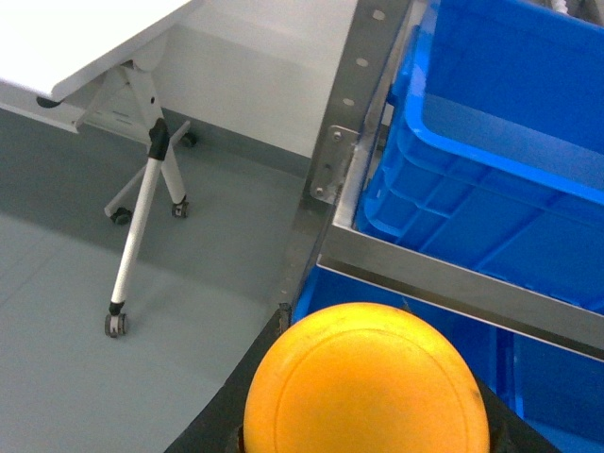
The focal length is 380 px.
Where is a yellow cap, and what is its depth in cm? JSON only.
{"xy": [361, 377], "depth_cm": 6.5}
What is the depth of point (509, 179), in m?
0.30
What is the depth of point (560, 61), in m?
0.51
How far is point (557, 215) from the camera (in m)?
0.32
